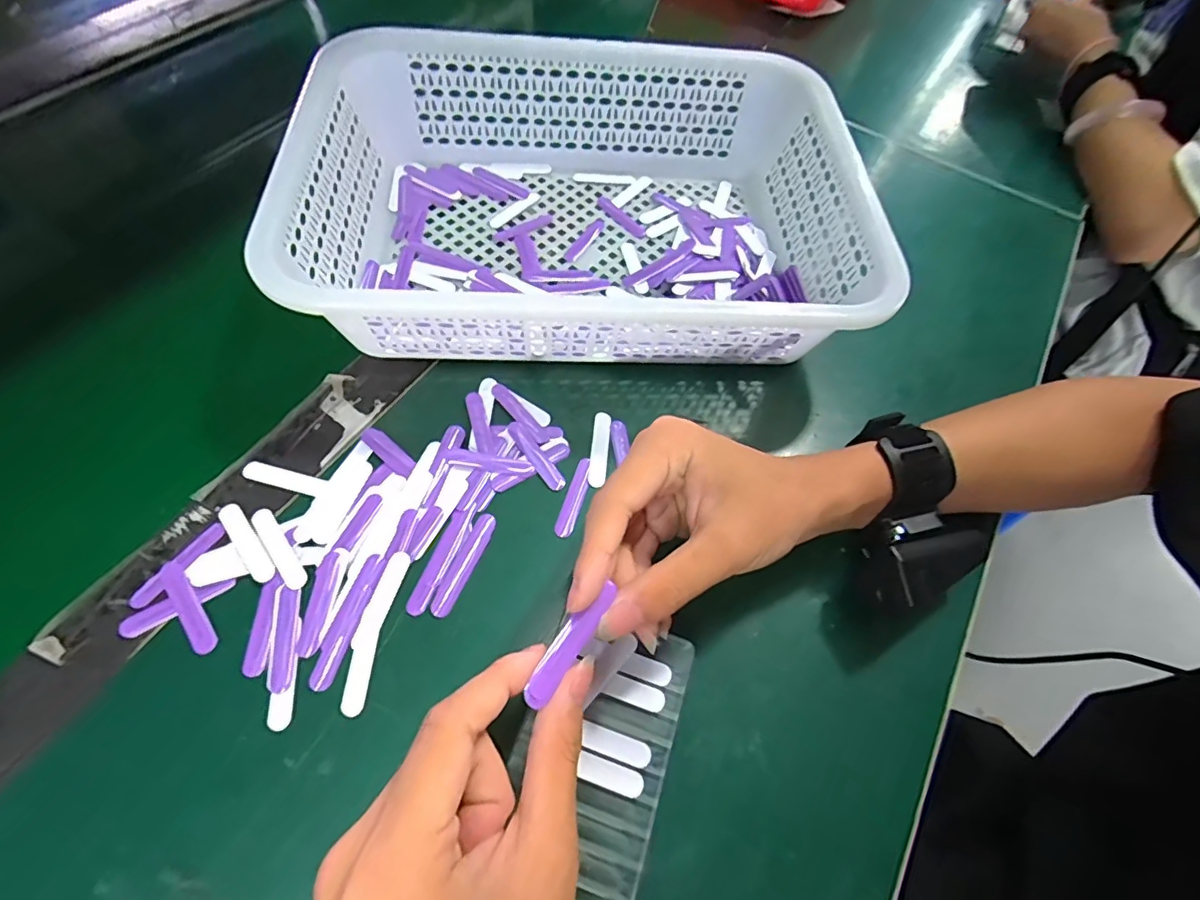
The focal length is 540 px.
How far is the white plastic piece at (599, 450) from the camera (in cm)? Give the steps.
Opposite edges: (603, 412), (595, 488)
Real size ≈ 4.6 cm
Apparent size = sqrt((603 - 595)^2 + (488 - 412)^2) = 76 px
Distance from the camera = focal length * real size / apparent size = 540 * 4.6 / 76 = 32.7 cm
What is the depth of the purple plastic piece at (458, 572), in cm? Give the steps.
Opposite edges: (491, 514), (434, 617)
Real size ≈ 6.2 cm
Apparent size = sqrt((491 - 434)^2 + (617 - 514)^2) = 118 px
Distance from the camera = focal length * real size / apparent size = 540 * 6.2 / 118 = 28.4 cm
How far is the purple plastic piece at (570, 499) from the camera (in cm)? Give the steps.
Opposite edges: (588, 458), (560, 538)
Real size ≈ 4.9 cm
Apparent size = sqrt((588 - 560)^2 + (538 - 458)^2) = 85 px
Distance from the camera = focal length * real size / apparent size = 540 * 4.9 / 85 = 31.1 cm
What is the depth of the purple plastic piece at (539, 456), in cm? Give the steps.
Opposite edges: (510, 423), (561, 489)
Real size ≈ 5.0 cm
Apparent size = sqrt((561 - 510)^2 + (489 - 423)^2) = 83 px
Distance from the camera = focal length * real size / apparent size = 540 * 5.0 / 83 = 32.5 cm
